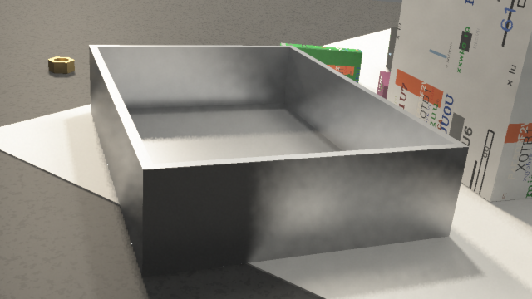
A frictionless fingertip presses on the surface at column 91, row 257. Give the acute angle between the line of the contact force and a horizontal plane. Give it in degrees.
90

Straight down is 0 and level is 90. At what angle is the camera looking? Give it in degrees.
68

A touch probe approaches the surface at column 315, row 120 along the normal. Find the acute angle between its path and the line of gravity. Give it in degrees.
90

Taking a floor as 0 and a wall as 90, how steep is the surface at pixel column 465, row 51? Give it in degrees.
90

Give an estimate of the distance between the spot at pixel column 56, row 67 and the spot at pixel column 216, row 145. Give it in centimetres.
21.5

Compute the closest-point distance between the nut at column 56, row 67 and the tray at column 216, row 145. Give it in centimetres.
10.9

